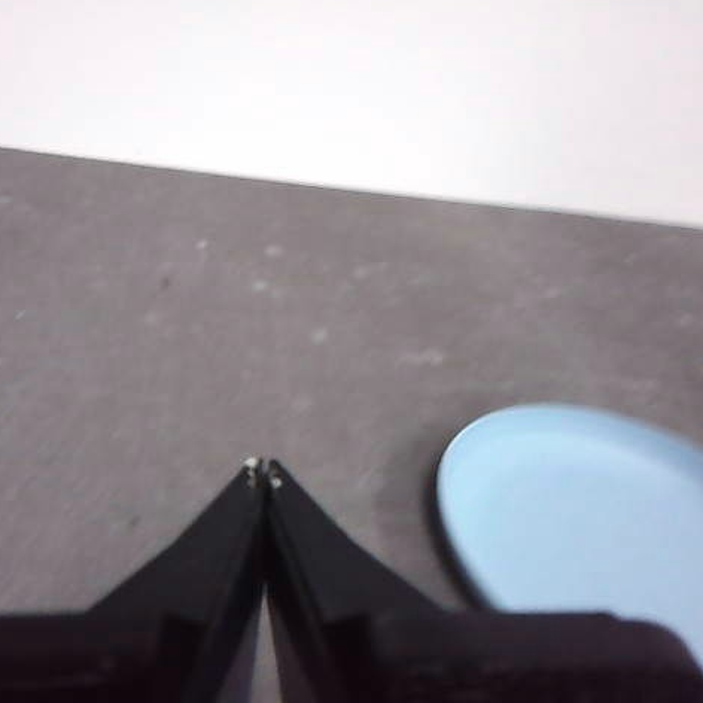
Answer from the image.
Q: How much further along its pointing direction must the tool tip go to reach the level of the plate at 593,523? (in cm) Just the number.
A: 19.9
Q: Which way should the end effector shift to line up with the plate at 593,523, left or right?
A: right
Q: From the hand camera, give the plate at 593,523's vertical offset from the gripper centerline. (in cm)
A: 14.8 down
